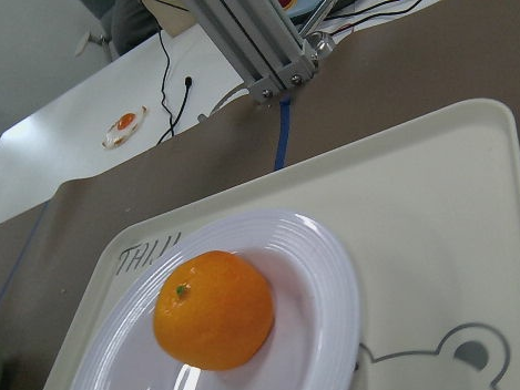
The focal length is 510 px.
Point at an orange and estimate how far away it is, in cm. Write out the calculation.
Location: (214, 314)
Edge pixels: (184, 362), (245, 260)
Span in the image = √((245 − 184)² + (362 − 260)²) = 119 px
Physical span ≈ 7.2 cm
Depth = focal length × physical span / span in the image = 510 × 7.2 / 119 = 30.9 cm
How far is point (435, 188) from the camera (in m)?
0.323
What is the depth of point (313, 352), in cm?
29.7
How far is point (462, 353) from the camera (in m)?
0.254
